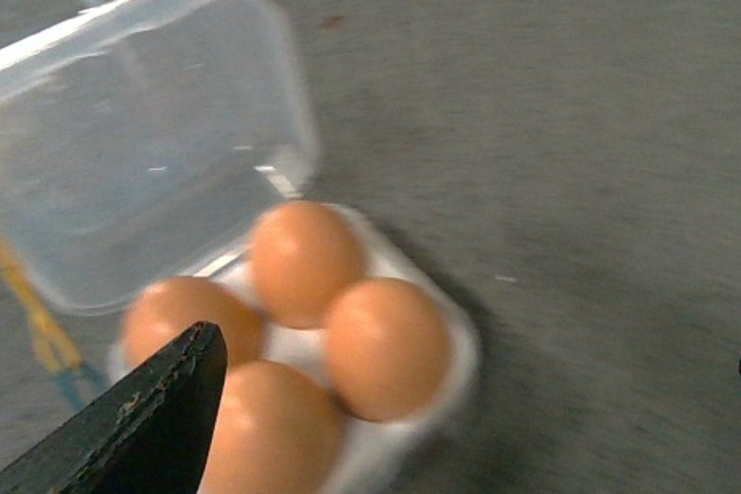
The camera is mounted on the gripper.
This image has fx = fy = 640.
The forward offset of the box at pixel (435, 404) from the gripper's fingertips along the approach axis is 6.1 cm.
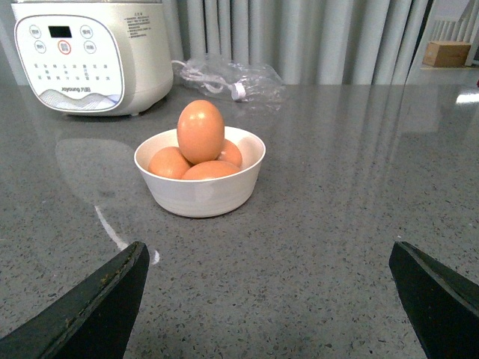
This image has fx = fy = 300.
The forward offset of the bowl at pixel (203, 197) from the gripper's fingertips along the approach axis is 12.2 cm.
